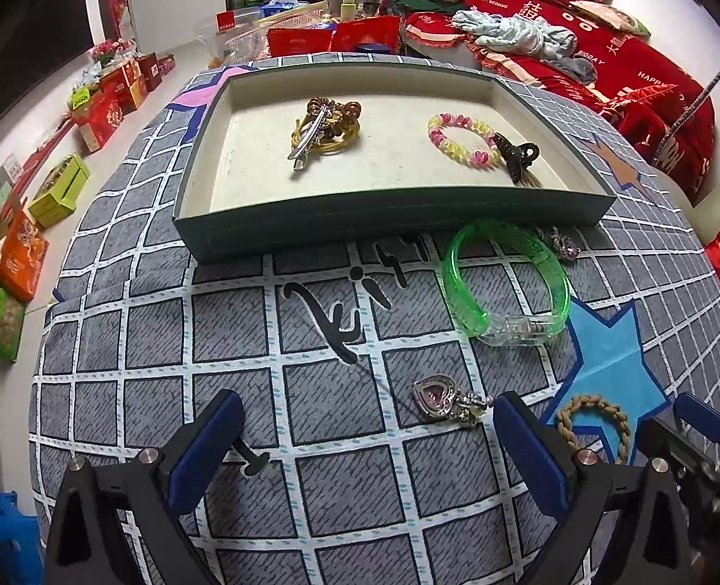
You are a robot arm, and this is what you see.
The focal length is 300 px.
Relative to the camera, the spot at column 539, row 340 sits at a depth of 13 cm.
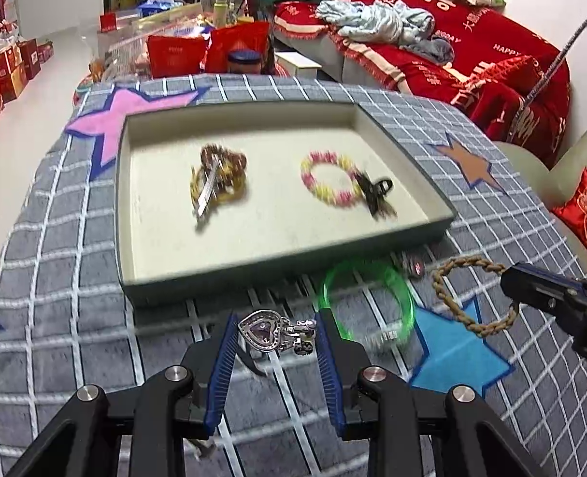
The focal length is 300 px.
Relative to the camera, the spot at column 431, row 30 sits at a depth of 137 cm.
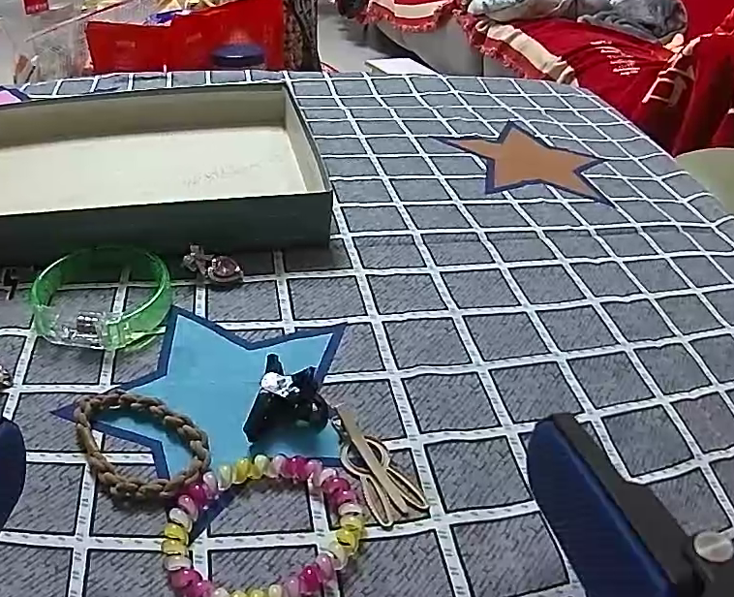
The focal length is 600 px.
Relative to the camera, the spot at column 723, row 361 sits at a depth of 29 cm.
